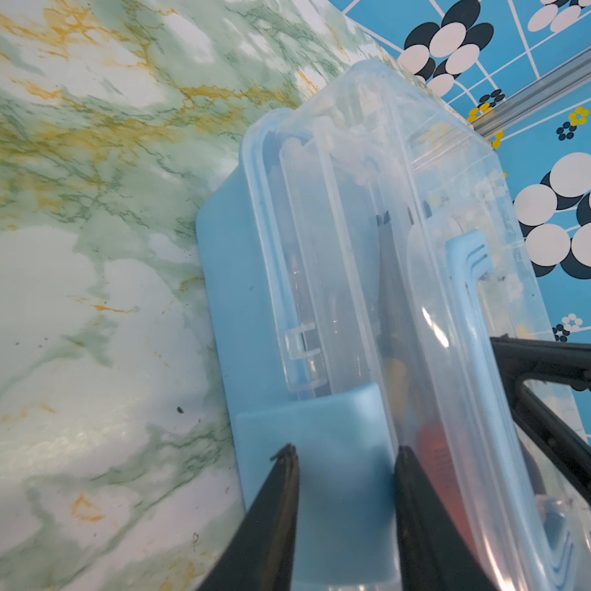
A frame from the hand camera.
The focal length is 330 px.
<question>Where's the blue handle located at (473, 286) relative to you, gripper frame, all three ways in centimeters? Tell me briefly.</question>
<answer>4.8 cm right, 3.0 cm up and 4.4 cm forward.</answer>
<question>Next target the blue latch located at (338, 424): what gripper-frame move gets the fingertips there in centimeters? Tell me briefly.</question>
<answer>Move the gripper 0.1 cm left, 0.7 cm up and 0.7 cm forward.</answer>
